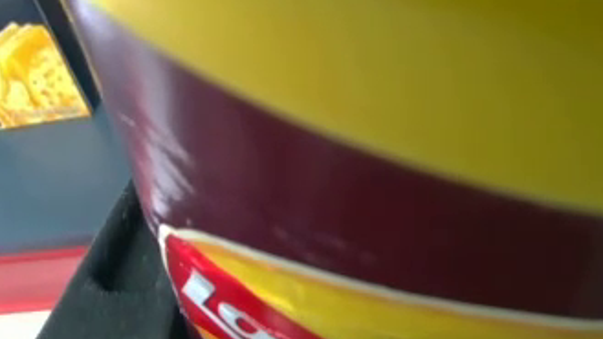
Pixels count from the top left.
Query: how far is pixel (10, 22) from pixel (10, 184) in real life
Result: My estimate is 104 millimeters.
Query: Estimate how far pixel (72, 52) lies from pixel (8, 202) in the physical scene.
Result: I get 105 millimeters.
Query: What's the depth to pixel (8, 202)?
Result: I'd estimate 380 millimeters.
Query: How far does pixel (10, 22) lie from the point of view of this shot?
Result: Somewhere near 367 millimeters.
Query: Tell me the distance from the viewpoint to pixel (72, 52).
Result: Roughly 396 millimeters from the viewpoint.
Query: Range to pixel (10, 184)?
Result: Roughly 392 millimeters.
